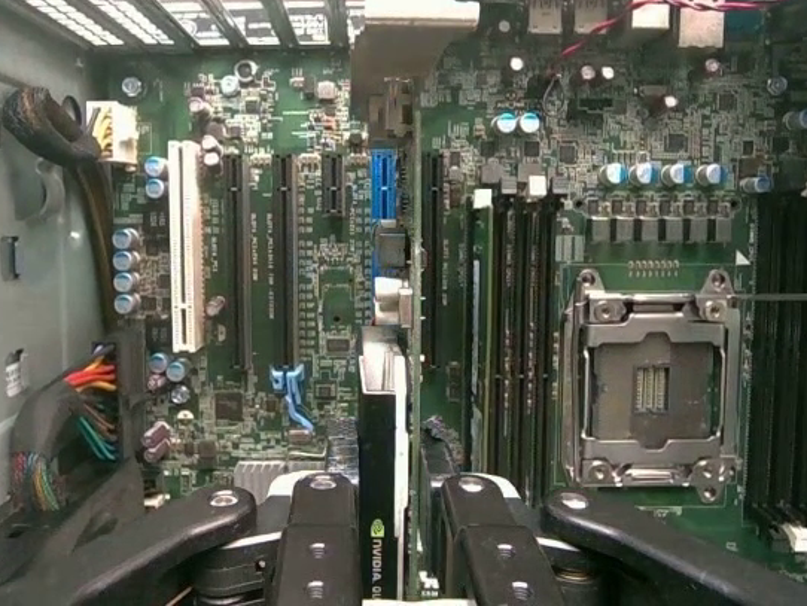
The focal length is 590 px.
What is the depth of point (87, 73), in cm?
24.2
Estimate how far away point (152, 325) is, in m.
0.25
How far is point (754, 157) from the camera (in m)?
0.24
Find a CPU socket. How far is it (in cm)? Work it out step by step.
Pixel: (652, 359)
Endpoints: (651, 292), (651, 486)
Apparent size = 486 - 292 = 194 px
True size ≈ 8.5 cm
Depth = focal length * true size / apparent size = 590 * 8.5 / 194 = 25.9 cm
